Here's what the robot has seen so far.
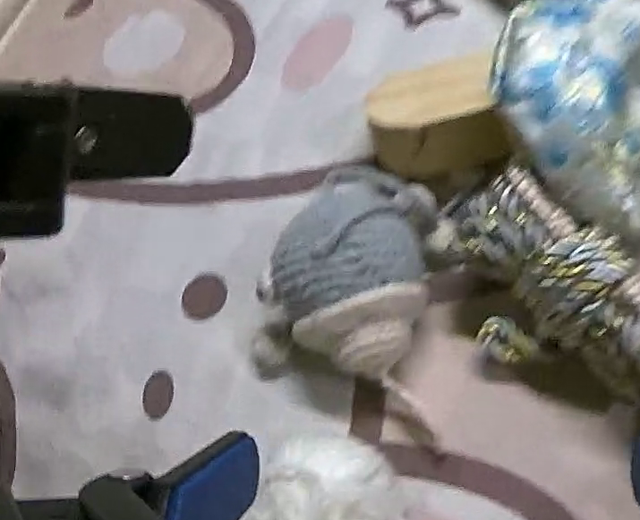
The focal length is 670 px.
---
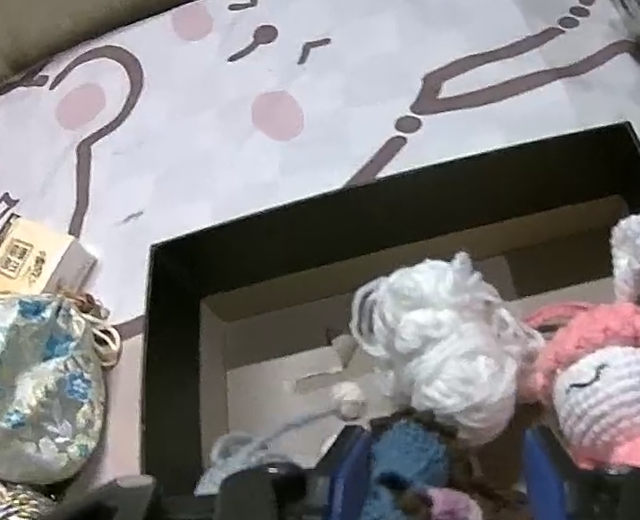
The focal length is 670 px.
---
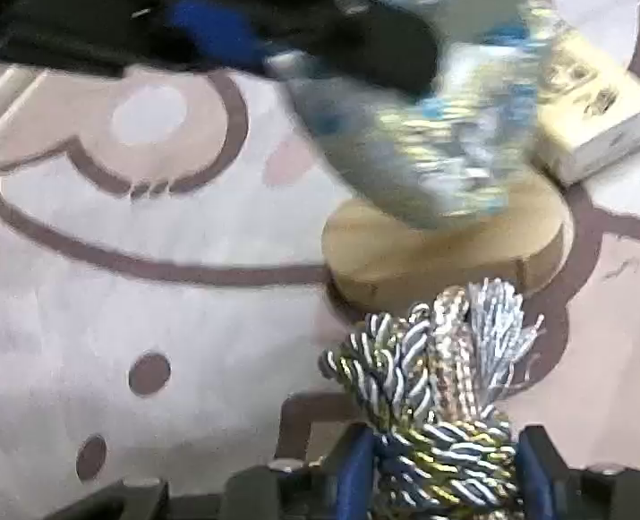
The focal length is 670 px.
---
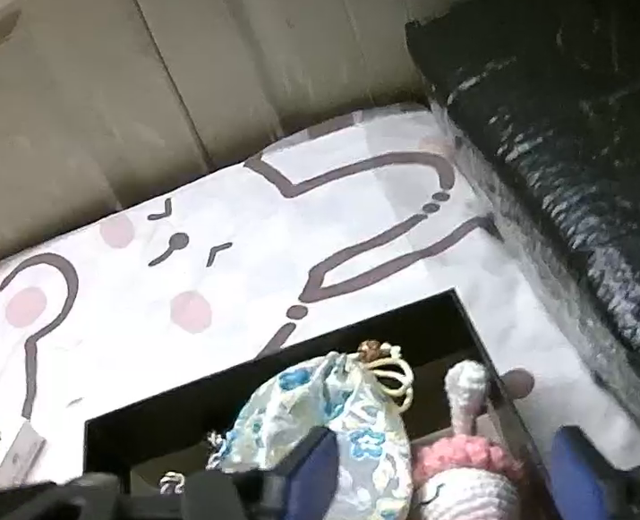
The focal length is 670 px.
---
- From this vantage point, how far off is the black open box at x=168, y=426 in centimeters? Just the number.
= 33.2
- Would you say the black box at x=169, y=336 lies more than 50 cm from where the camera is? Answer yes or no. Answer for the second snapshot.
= No.
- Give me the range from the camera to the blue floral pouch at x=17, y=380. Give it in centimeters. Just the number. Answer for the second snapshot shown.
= 29.8
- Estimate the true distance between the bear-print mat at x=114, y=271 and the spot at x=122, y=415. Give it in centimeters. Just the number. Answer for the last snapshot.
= 22.4
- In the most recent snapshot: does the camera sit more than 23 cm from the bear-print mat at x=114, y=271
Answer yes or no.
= Yes.
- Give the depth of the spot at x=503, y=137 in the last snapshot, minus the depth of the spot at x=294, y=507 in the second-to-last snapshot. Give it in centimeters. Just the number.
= 27.2
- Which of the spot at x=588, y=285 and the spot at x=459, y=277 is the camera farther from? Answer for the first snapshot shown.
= spot at x=459, y=277
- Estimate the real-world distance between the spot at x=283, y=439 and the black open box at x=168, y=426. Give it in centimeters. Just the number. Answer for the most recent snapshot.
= 9.1
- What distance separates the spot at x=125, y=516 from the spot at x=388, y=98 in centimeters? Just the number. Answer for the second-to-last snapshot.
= 11.2
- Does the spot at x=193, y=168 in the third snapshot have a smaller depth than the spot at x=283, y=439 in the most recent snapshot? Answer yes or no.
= No.
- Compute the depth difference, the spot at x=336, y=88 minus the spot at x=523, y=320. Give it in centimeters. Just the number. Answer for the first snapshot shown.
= 7.3
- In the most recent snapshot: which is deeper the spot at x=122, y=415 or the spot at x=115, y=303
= spot at x=115, y=303
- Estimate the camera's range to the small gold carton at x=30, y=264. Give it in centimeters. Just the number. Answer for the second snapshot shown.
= 36.4
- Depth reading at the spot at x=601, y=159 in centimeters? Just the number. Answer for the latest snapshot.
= 32.3
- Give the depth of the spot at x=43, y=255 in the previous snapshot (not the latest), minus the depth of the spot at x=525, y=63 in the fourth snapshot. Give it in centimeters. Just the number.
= -5.7
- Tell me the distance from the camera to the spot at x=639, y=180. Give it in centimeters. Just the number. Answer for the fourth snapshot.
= 30.5
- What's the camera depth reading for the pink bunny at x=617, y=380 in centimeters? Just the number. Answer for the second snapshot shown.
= 19.7
